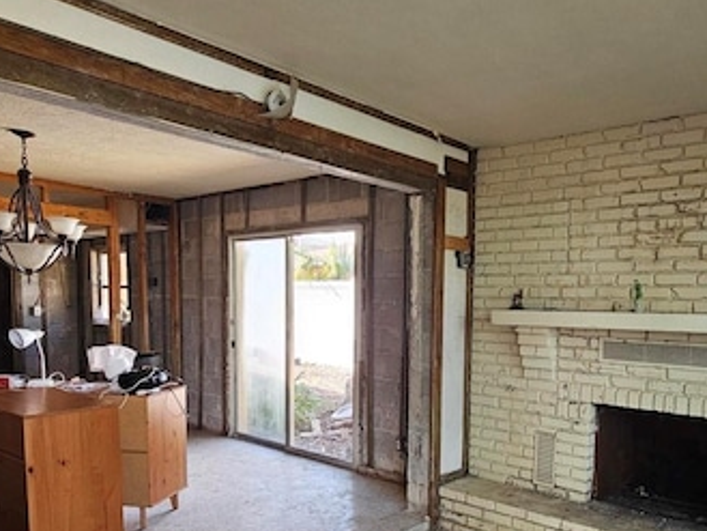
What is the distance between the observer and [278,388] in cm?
569

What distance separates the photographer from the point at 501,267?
386 cm

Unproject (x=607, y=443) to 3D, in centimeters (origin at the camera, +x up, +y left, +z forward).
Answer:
(-114, -162, 333)

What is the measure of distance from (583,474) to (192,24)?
10.1 feet

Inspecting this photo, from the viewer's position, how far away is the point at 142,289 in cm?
704

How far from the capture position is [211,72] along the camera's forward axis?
2725mm

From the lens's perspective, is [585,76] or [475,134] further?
[475,134]

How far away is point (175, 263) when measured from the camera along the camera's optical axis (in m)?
6.93

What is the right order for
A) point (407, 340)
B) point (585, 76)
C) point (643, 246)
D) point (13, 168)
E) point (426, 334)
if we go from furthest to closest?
point (13, 168)
point (407, 340)
point (426, 334)
point (643, 246)
point (585, 76)

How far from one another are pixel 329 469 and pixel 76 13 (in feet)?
12.2

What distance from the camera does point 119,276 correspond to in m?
6.64

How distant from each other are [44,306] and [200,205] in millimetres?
3138

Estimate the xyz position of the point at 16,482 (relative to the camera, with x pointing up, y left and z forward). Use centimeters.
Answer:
(-102, 150, 278)

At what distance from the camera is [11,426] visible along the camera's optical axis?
9.19 ft

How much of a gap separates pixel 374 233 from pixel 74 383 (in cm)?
241

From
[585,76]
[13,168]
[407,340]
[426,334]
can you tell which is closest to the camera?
[585,76]

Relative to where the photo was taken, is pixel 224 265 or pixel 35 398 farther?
pixel 224 265

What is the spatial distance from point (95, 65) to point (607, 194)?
2.63 metres

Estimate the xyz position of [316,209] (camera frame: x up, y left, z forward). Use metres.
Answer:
(0.45, 0.27, 5.38)

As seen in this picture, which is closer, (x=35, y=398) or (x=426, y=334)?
(x=35, y=398)

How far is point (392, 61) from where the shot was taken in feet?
8.91

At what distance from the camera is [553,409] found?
345cm

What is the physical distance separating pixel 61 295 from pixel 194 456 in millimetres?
4024
